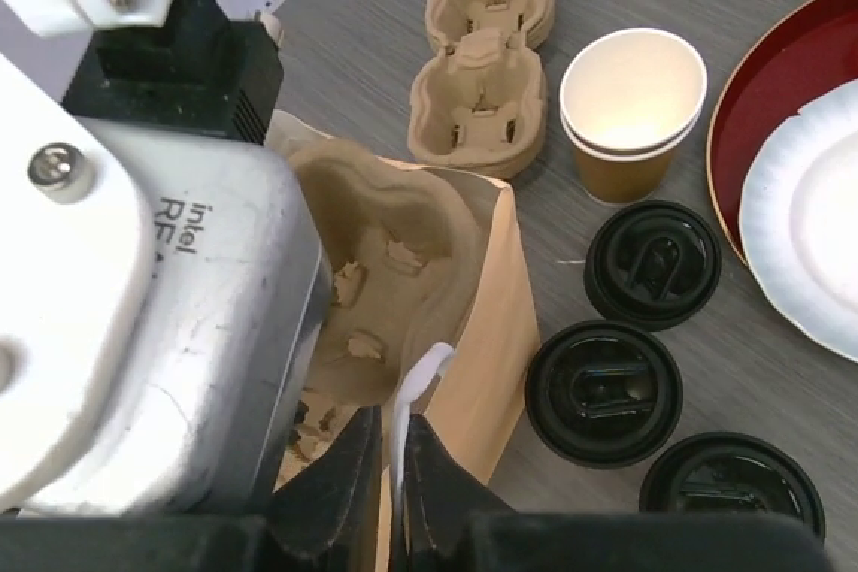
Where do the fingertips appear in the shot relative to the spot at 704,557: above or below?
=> above
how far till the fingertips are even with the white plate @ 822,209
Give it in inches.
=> 9.9 in
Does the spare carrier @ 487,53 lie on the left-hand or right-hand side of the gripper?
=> right
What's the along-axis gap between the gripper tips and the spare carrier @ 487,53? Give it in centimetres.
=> 39.2 cm
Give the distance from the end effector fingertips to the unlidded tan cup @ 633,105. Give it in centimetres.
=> 31.8 cm
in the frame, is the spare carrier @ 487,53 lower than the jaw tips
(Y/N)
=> N
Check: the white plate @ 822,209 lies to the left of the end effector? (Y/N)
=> N
